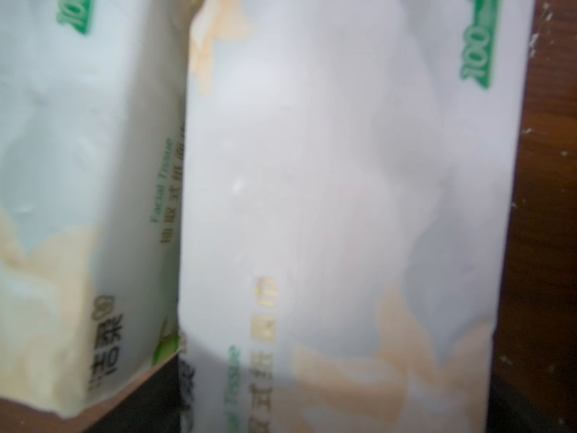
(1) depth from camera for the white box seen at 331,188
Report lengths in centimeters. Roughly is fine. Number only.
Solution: 6
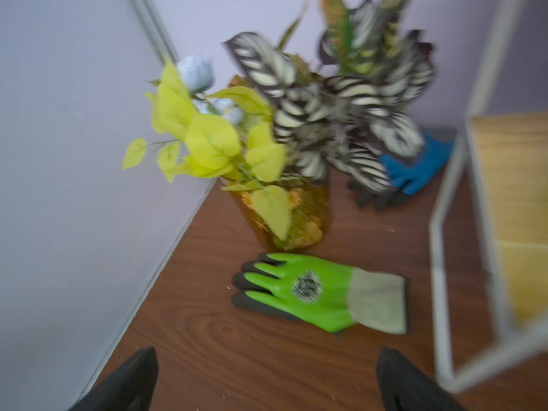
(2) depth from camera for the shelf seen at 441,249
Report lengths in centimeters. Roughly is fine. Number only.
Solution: 33
